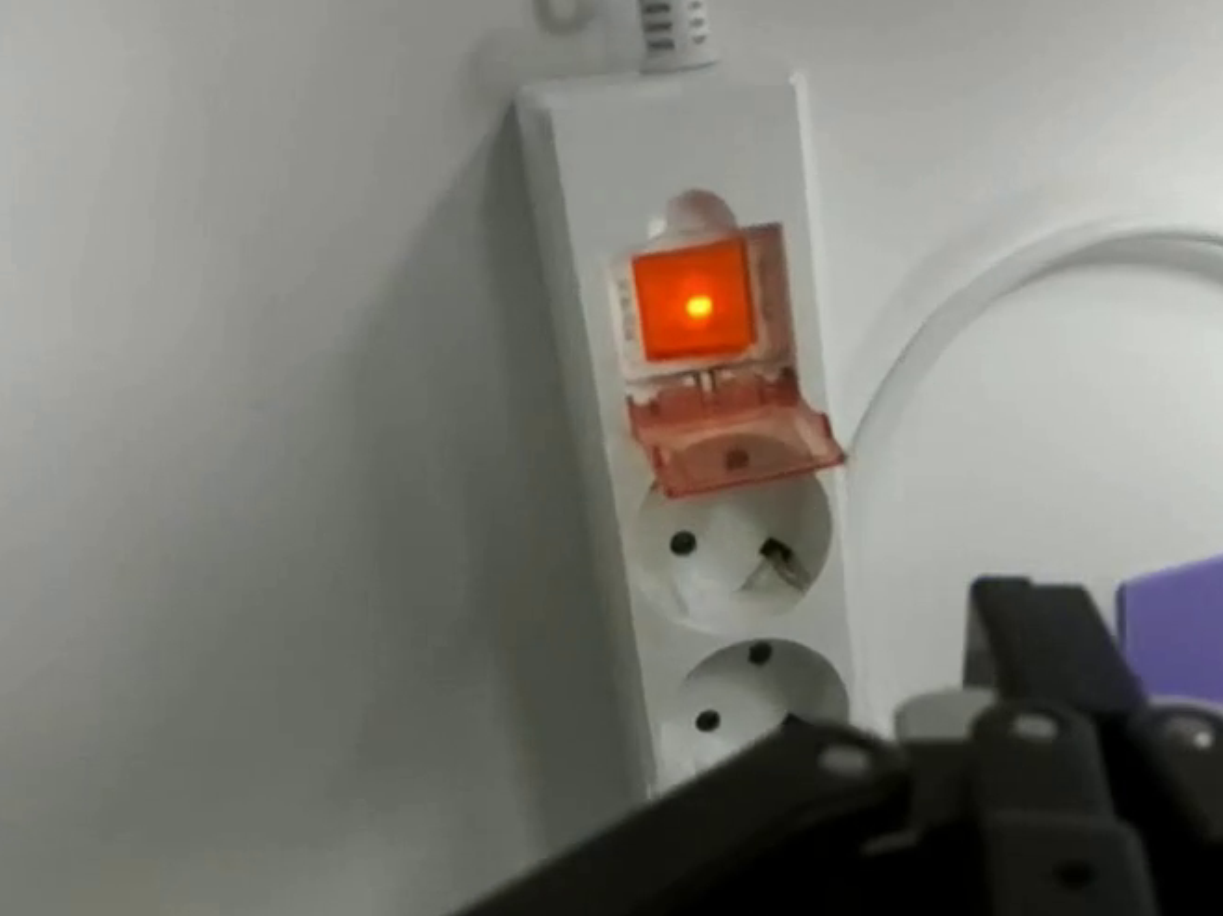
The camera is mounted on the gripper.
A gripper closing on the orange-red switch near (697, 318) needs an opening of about 0.8 in.
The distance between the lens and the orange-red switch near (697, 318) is 9.9 in.
